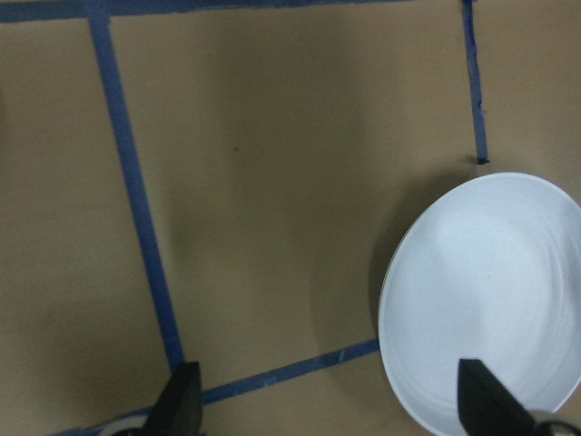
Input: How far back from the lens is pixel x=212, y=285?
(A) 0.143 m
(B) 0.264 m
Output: B
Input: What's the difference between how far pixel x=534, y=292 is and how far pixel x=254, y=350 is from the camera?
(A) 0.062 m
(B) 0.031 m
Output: A
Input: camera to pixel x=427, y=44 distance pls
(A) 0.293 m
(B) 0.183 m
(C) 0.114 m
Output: A
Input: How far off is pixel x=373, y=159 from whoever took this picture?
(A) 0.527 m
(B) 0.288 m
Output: B
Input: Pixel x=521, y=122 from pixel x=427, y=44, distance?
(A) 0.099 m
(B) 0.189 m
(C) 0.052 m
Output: A
